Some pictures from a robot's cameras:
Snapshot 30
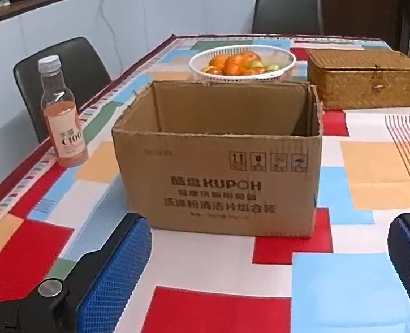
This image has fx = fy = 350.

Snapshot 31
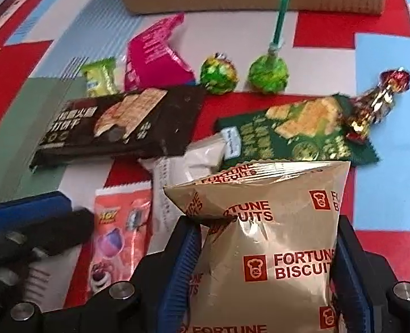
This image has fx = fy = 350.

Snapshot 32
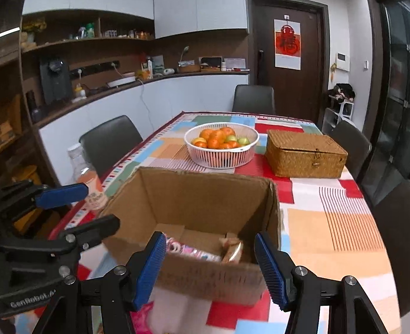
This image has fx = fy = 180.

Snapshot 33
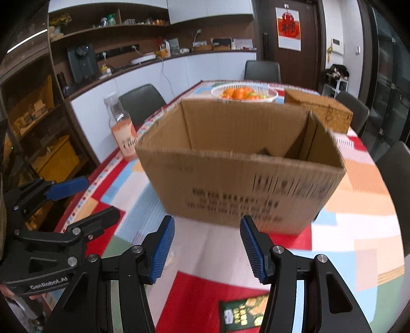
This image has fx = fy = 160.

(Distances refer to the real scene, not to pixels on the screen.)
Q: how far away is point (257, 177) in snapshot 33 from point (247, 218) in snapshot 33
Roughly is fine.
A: 0.05 m
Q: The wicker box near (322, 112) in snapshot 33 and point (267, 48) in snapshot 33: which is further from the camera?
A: Point (267, 48) in snapshot 33
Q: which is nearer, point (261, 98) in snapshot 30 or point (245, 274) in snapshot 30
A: Point (245, 274) in snapshot 30
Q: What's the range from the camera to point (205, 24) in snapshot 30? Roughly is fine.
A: 2.12 m
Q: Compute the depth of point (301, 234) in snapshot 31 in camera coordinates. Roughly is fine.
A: 0.09 m
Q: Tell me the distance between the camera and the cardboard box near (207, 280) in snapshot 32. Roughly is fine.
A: 0.18 m
